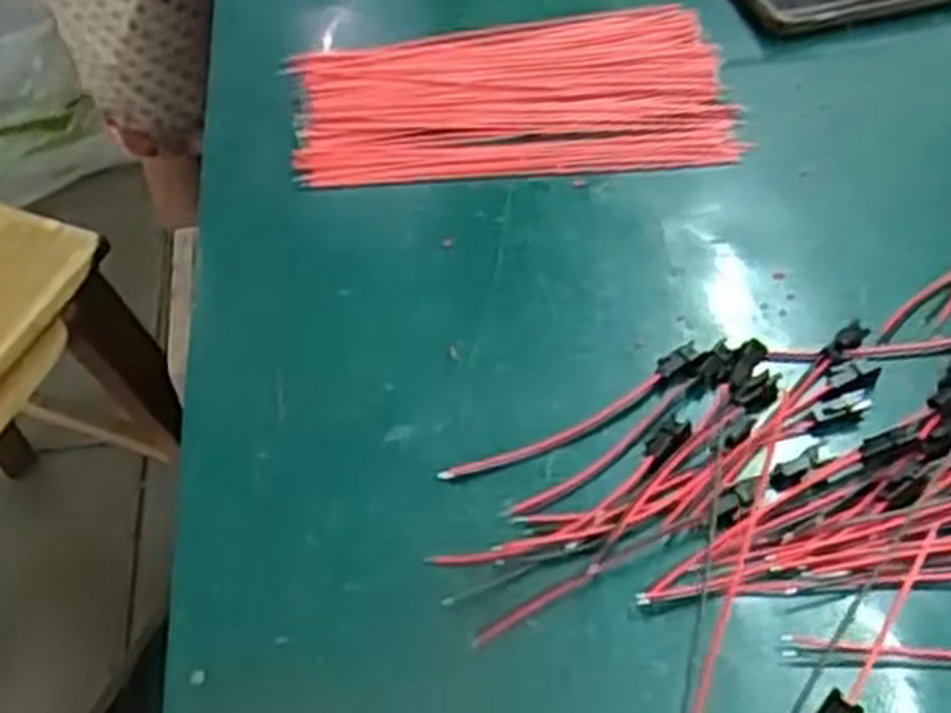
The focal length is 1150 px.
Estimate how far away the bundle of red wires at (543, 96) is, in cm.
49.4
